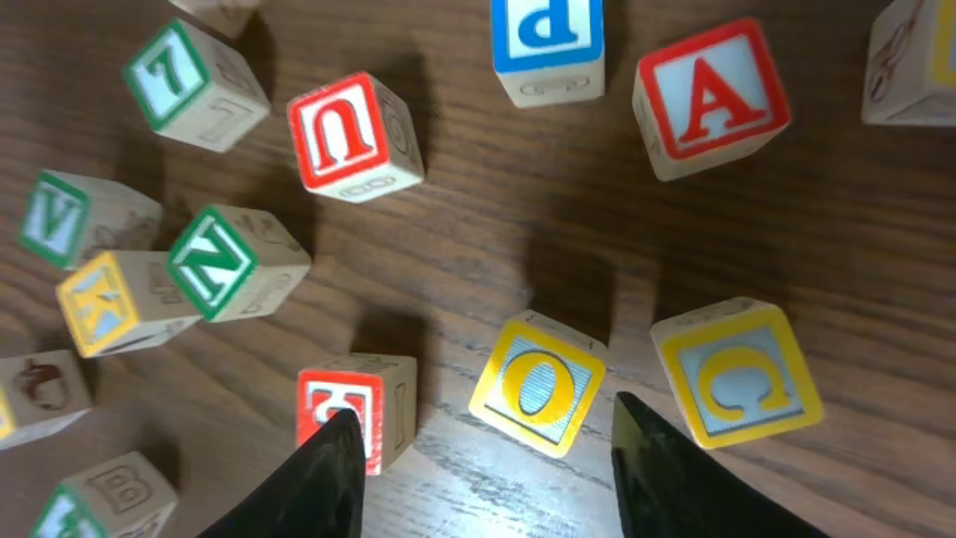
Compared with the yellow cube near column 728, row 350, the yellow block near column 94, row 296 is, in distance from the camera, farther.
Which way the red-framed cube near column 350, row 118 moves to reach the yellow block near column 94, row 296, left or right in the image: left.
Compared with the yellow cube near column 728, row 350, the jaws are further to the left in the image.
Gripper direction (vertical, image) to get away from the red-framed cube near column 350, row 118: down.
